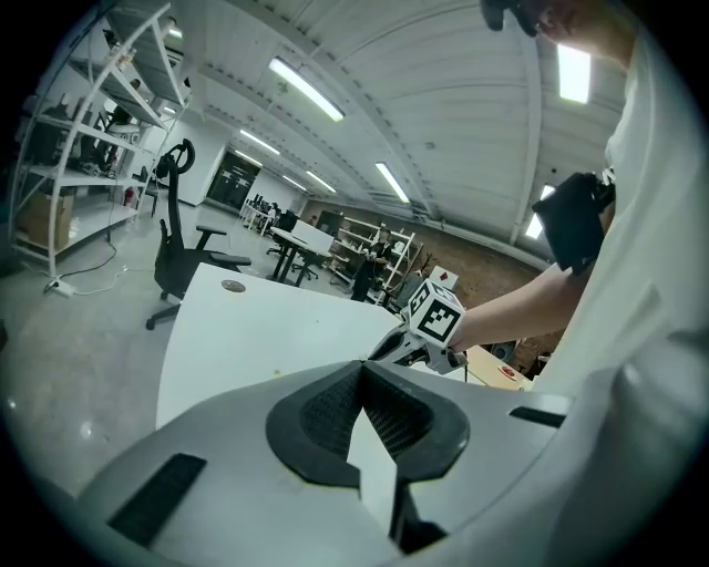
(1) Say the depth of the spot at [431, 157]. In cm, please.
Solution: 220.5
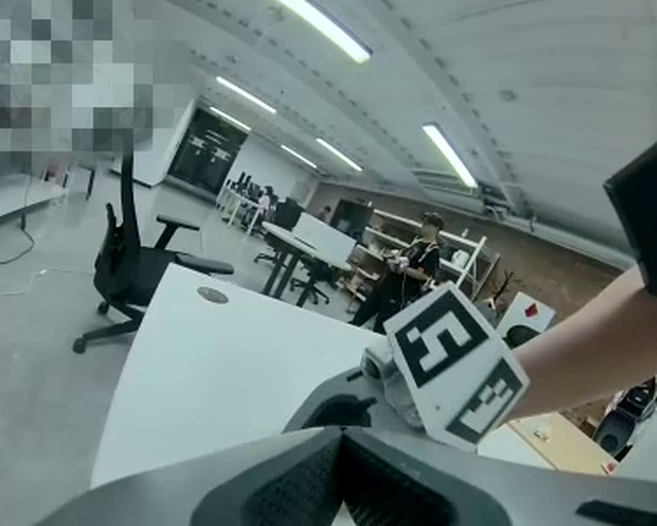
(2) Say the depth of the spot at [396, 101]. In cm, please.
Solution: 323.6
